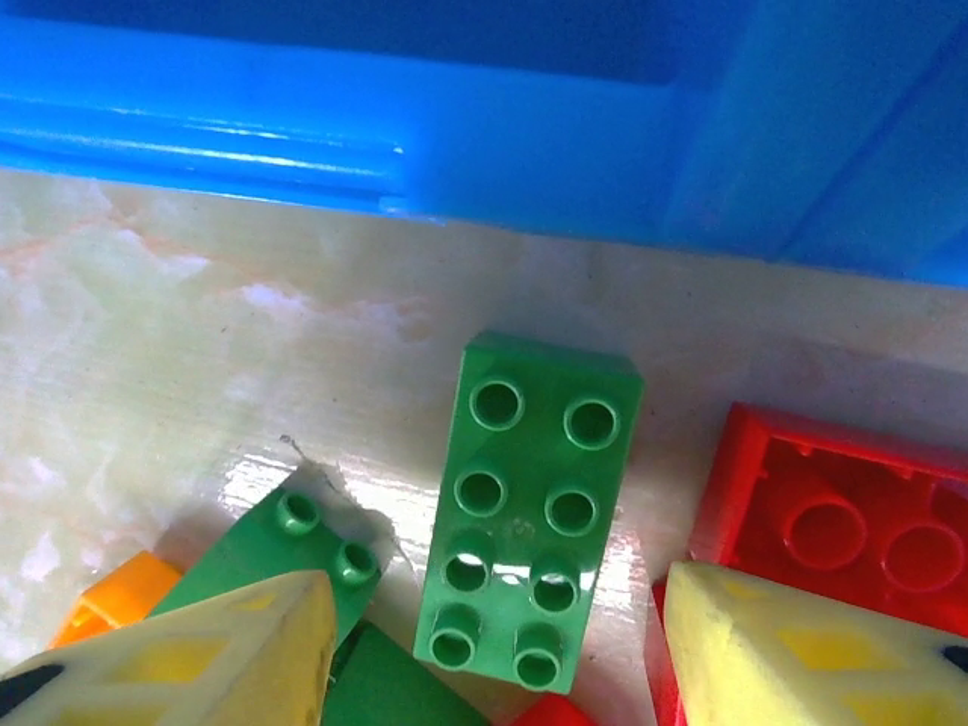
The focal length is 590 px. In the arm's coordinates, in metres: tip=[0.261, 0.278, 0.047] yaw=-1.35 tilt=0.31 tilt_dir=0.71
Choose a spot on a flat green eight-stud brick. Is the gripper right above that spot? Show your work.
Flat green eight-stud brick: at (530, 507)
Spot straight below the gripper: (510, 552)
Error right in the image ≈ 0.004 m
Error up in the image ≈ 0.008 m
Image right, in the arm's axes = (cos(yaw), sin(yaw)) = (cos(-1.35), sin(-1.35)) = (0.219, -0.976)
Image up, in the arm's axes = (-sin(yaw), cos(yaw)) = (0.976, 0.219)
Move = error right * image right + error up * image up = 0.004 * (0.219, -0.976) + 0.008 * (0.976, 0.219) = (0.009, -0.002) m
New position = tip + move = (0.261, 0.278) + (0.009, -0.002) = (0.270, 0.276) m
Length of the move = sqrt(0.009^2 + (-0.002)^2) = 0.009 m
Lined up (within 0.02 m)? 0.009 < 0.02, so yes
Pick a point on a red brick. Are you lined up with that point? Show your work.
Red brick: at (832, 515)
Spot straight below the gripper: (510, 552)
Error right in the image ≈ 0.055 m
Error up in the image ≈ 0.008 m
Image right, in the arm's axes = (cos(yaw), sin(yaw)) = (cos(-1.35), sin(-1.35)) = (0.219, -0.976)
Image up, in the arm's axes = (-sin(yaw), cos(yaw)) = (0.976, 0.219)
Move = error right * image right + error up * image up = 0.055 * (0.219, -0.976) + 0.008 * (0.976, 0.219) = (0.020, -0.052) m
New position = tip + move = (0.261, 0.278) + (0.020, -0.052) = (0.281, 0.226) m
Length of the move = sqrt(0.020^2 + (-0.052)^2) = 0.056 m
Lined up (within 0.02 m)? 0.056 >= 0.02, so no
